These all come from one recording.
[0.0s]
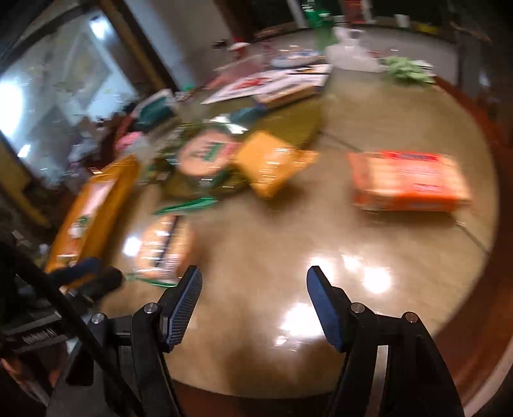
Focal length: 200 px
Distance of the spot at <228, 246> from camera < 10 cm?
No.
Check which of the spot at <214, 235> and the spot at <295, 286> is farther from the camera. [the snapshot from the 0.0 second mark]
spot at <214, 235>
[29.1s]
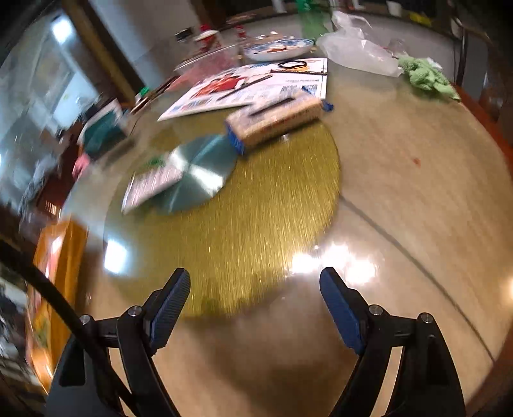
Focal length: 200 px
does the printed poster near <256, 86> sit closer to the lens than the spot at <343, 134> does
No.
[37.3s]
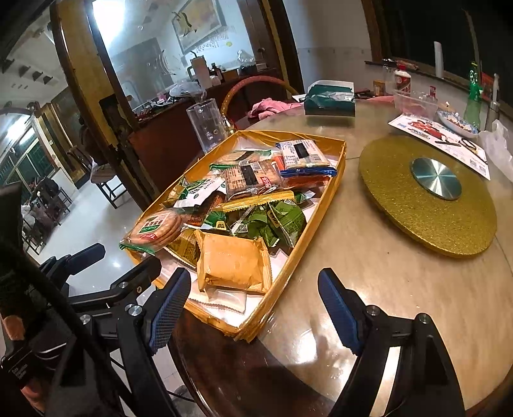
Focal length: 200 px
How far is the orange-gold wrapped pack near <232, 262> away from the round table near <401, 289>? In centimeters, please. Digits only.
19.8
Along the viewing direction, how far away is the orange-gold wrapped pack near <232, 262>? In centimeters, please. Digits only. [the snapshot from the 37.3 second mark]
17.1
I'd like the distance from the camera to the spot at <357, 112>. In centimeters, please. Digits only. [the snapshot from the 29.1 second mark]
20.6
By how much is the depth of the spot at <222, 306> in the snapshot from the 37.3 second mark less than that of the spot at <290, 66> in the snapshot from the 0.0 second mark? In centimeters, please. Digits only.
26.6
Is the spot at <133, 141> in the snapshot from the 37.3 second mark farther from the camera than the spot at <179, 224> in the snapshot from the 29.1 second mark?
Yes.
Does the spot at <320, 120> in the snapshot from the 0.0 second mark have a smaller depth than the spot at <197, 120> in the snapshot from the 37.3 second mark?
Yes.
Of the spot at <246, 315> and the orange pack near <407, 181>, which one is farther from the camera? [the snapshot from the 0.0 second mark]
spot at <246, 315>
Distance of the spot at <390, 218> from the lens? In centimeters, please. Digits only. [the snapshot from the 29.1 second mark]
13.9
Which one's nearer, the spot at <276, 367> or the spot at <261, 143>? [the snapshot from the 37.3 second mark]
spot at <276, 367>
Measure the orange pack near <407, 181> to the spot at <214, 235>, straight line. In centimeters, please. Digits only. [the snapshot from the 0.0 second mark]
19.8
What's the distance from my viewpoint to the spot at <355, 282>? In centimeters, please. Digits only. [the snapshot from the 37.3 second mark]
20.0
